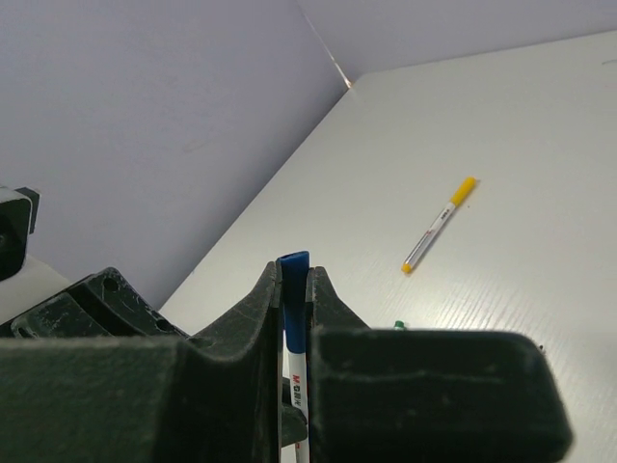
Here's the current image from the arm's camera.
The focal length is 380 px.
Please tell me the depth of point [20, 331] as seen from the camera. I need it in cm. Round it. 14
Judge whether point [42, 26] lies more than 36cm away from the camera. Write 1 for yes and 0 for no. 1
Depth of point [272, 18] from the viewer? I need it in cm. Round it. 77
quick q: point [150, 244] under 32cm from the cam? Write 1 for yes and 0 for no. 0
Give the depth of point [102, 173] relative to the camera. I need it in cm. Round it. 63
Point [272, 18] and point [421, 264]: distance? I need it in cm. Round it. 62
